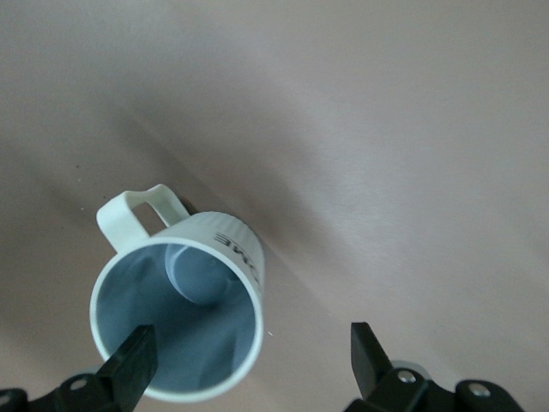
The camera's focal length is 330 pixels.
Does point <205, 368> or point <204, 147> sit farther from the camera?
point <204, 147>
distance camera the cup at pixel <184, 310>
22.7 cm
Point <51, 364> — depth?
25.9 cm
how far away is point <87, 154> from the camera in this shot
23.4 cm
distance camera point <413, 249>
24.0 cm
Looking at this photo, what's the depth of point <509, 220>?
23.6 cm
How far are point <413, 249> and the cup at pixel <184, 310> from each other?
16.7 cm
